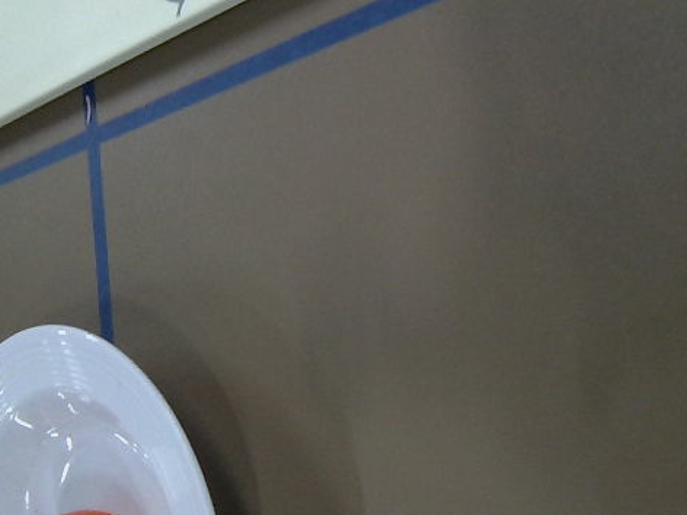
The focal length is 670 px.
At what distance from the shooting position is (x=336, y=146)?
271 mm

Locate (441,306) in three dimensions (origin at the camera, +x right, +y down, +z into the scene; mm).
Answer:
(35, 18, 241)

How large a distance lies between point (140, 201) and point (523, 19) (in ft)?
0.664

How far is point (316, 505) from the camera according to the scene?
0.881 feet

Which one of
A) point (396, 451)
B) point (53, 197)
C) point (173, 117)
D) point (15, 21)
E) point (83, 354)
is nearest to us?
point (396, 451)

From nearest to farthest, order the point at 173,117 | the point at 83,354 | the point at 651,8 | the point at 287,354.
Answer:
the point at 651,8 < the point at 287,354 < the point at 83,354 < the point at 173,117

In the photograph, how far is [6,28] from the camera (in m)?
0.414

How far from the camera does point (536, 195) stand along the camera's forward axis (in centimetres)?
22.4

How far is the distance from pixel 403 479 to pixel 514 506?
4.3 cm

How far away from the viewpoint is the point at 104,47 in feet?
1.169

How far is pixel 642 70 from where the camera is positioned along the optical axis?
0.678 ft

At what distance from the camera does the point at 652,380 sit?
200 mm

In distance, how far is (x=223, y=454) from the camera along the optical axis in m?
0.299

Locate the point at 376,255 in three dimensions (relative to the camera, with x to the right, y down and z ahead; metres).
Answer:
(0.013, -0.001, 0.258)

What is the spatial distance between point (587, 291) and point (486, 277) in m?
0.034

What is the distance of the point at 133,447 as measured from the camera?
12.61 inches

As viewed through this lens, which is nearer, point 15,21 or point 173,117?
point 173,117

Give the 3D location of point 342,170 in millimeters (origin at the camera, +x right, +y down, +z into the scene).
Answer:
(0, -34, 269)

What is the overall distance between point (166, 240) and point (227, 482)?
0.117 meters

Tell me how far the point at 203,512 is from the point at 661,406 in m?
0.169

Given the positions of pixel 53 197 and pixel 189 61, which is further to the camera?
pixel 53 197
